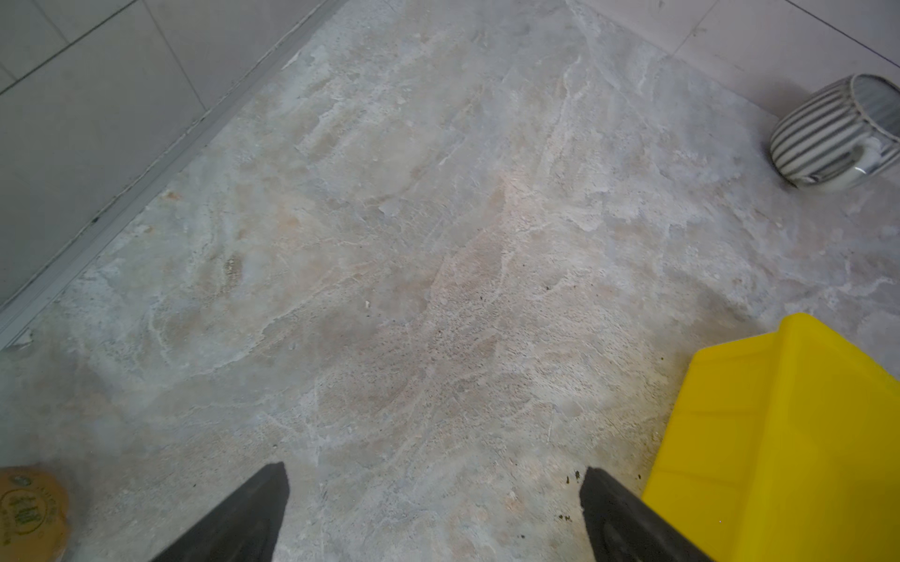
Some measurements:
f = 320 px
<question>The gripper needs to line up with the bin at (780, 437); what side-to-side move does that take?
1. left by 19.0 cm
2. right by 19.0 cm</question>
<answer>2</answer>
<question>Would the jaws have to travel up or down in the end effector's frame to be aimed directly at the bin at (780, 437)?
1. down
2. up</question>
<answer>1</answer>
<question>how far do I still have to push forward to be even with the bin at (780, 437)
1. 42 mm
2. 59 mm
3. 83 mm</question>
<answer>2</answer>
